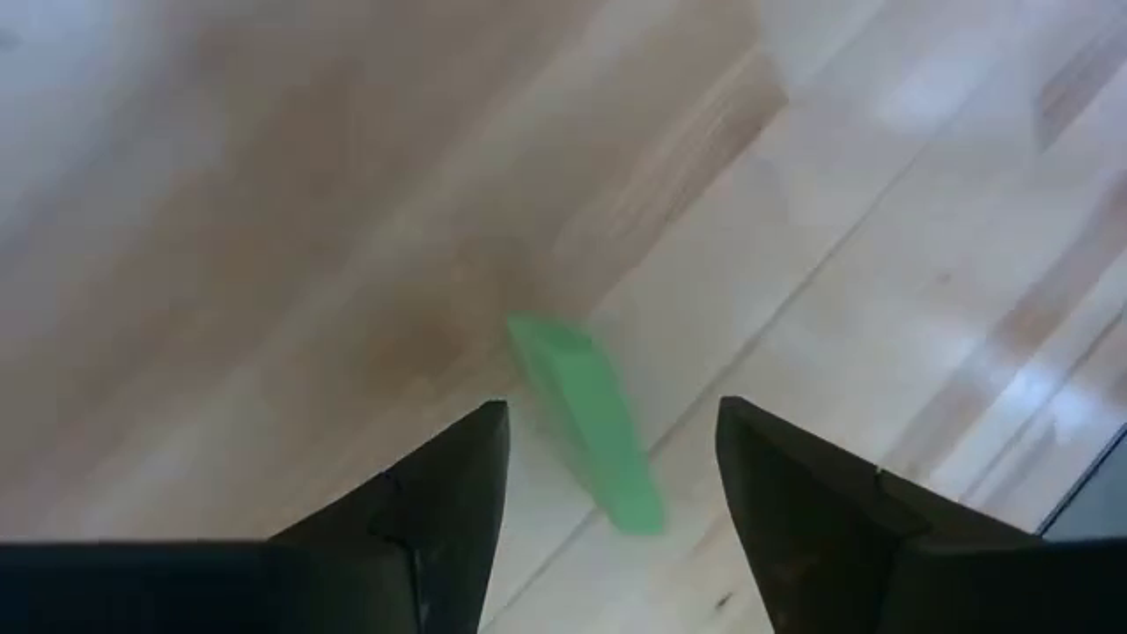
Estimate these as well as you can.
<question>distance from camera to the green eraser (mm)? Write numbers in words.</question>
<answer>one hundred twenty-eight millimetres</answer>
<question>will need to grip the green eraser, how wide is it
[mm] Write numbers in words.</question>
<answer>eighteen millimetres</answer>
